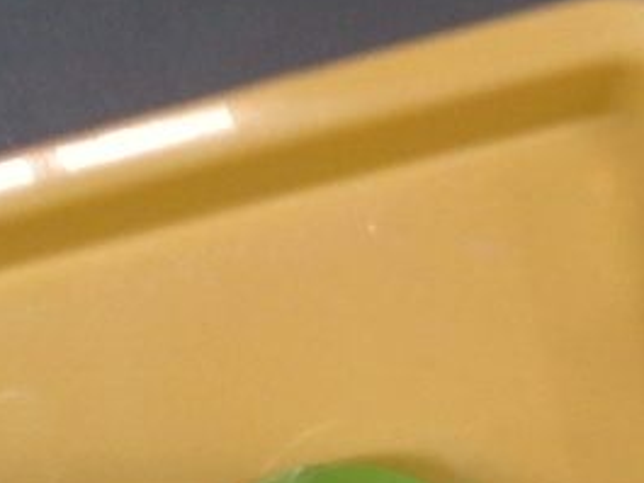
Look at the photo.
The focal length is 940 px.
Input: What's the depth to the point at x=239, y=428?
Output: From where the picture was taken, the point at x=239, y=428 is about 0.256 m away.
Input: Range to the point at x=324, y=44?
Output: From the look of it, the point at x=324, y=44 is 0.253 m from the camera.
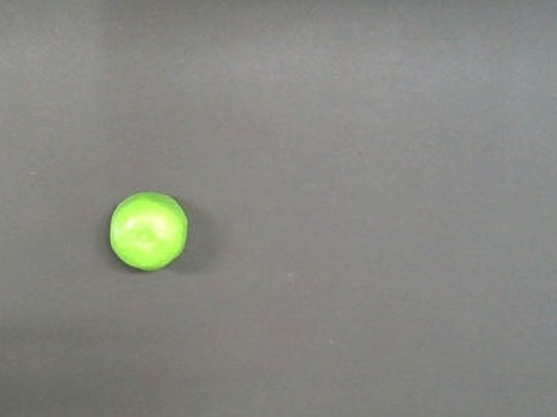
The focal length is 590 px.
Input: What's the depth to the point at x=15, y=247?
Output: From where the picture was taken, the point at x=15, y=247 is about 0.597 m away.
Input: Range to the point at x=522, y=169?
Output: From the look of it, the point at x=522, y=169 is 0.651 m from the camera.
